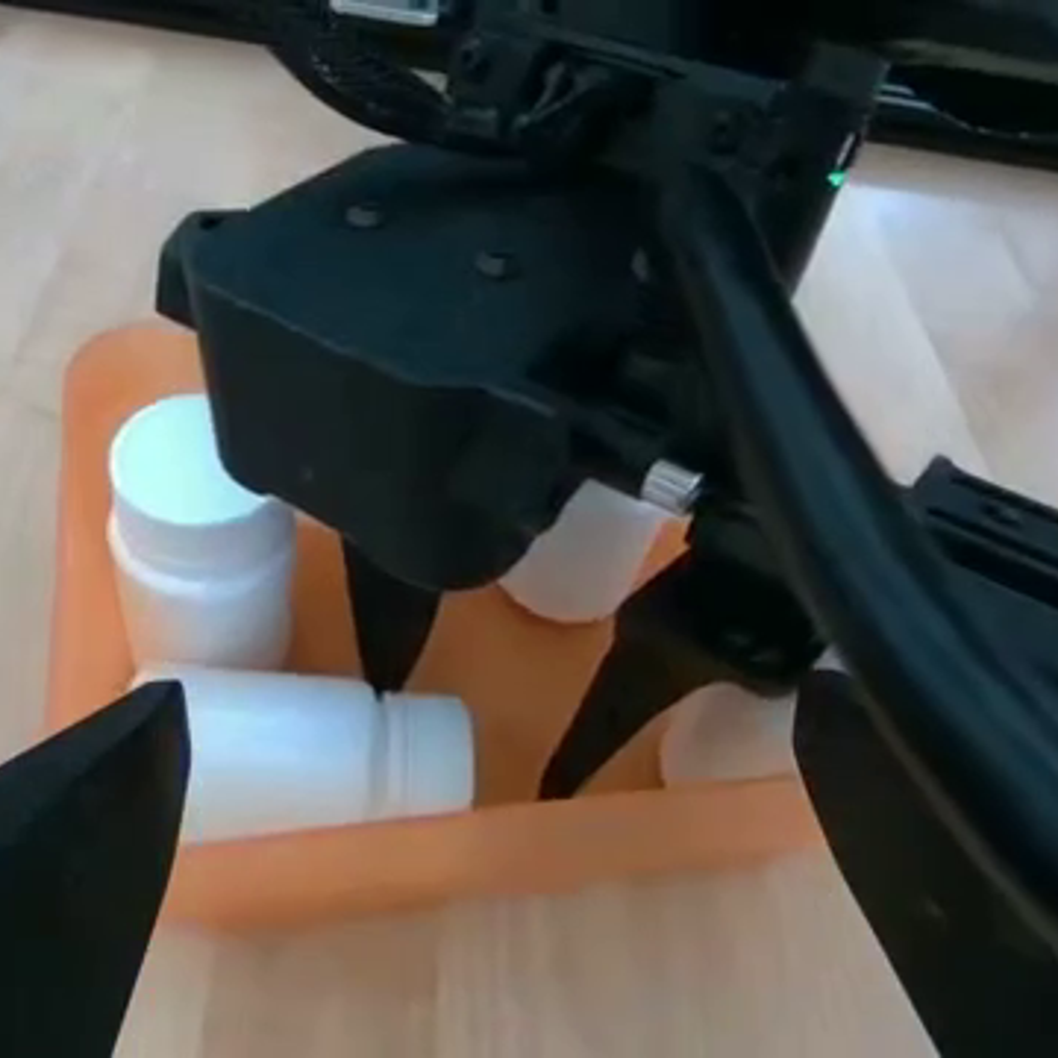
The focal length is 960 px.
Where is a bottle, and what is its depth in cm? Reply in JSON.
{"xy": [198, 533], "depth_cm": 18.9}
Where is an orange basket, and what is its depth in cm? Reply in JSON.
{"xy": [518, 847], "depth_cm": 19.9}
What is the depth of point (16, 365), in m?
0.297
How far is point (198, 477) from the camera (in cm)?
19.5
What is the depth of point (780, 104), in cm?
12.6
